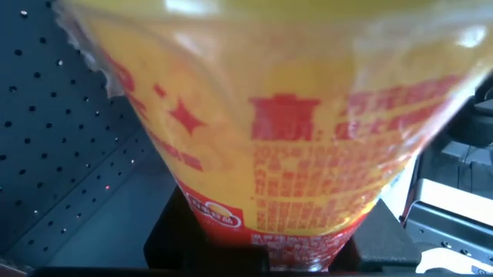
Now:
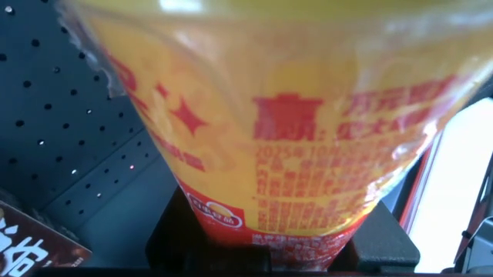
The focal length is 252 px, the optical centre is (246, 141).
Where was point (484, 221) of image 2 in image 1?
[413, 205]
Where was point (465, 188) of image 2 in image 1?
[399, 178]
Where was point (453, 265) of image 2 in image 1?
hidden
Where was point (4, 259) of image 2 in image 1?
out of view
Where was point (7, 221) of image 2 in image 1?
out of view
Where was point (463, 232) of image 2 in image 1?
[399, 217]
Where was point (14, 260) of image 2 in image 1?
out of view
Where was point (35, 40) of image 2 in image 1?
out of view
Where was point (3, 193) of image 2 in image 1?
out of view
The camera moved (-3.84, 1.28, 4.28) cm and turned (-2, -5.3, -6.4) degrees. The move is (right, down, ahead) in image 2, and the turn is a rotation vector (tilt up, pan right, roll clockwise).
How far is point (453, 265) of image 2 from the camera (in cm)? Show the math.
Same point in image 1: hidden, so can't triangulate
Depth by eye: about 37.9 cm
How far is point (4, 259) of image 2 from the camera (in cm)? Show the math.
Same point in image 1: out of view, so can't triangulate
Depth by eye: about 19.4 cm
